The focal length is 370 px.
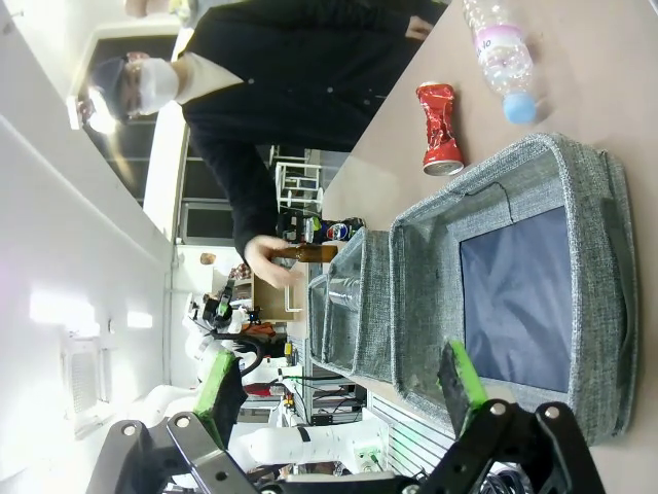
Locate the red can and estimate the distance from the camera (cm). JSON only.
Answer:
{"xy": [439, 127], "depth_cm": 44.4}

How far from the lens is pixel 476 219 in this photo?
39.7 cm

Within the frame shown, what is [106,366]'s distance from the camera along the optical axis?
287.6 centimetres

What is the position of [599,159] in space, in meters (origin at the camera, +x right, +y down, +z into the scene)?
(0.200, -0.071, 0.220)

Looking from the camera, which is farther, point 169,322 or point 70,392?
point 169,322

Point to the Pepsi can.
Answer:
(334, 232)

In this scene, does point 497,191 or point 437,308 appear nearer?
point 497,191

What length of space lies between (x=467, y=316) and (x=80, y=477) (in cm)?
307.7

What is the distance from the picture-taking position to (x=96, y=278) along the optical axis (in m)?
2.867

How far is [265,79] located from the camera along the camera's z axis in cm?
80.7

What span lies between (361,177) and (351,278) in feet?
0.820

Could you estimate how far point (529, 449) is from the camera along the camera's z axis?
8.6cm

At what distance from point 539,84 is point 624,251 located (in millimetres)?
191

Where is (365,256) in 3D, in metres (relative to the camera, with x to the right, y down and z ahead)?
(0.049, 0.004, 0.517)

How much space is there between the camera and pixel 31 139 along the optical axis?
1.810 meters

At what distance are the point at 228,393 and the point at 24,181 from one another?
8.548 feet

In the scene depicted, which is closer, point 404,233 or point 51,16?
point 404,233

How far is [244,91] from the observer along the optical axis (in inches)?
32.35

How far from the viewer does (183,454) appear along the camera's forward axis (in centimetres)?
8.0
